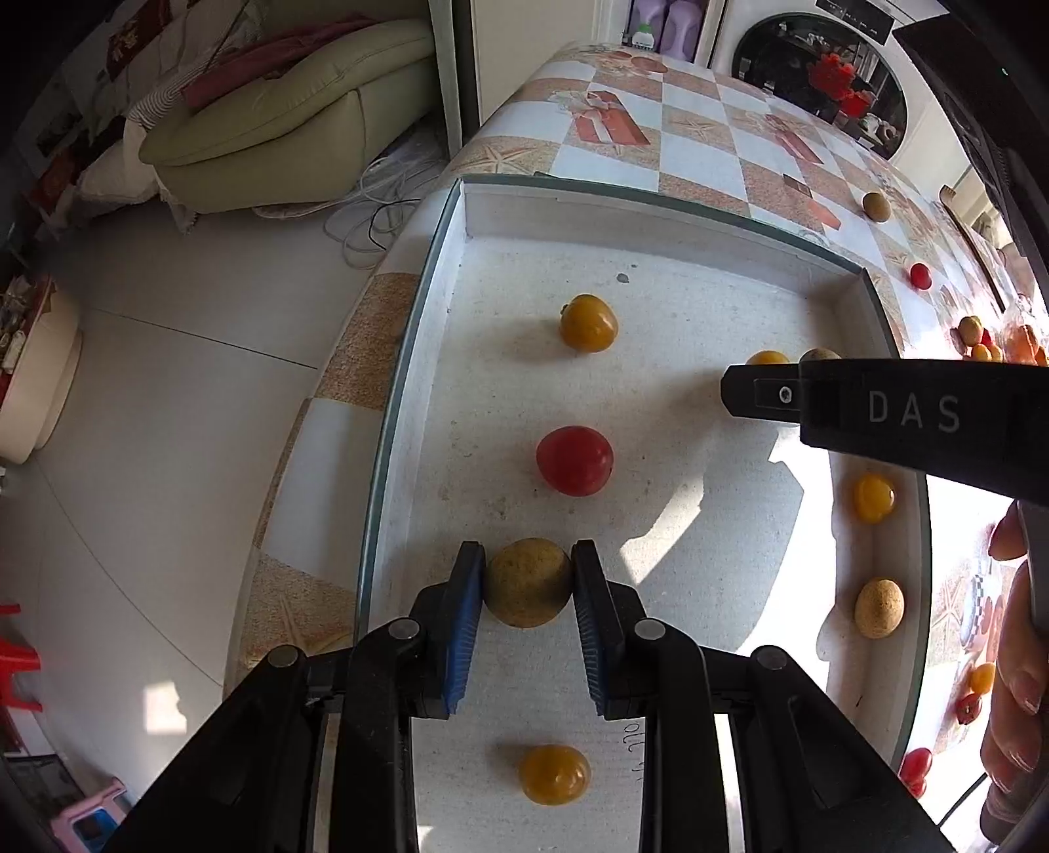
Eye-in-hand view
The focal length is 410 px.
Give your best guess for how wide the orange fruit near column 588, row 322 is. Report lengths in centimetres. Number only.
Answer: 2.3
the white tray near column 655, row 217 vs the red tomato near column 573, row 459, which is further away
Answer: white tray
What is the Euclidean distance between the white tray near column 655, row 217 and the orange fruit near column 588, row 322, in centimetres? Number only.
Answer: 7.0
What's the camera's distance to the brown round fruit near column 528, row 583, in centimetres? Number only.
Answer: 10.6
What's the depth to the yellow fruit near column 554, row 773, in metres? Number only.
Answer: 0.093
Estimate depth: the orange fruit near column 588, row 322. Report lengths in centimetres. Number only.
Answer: 13.8
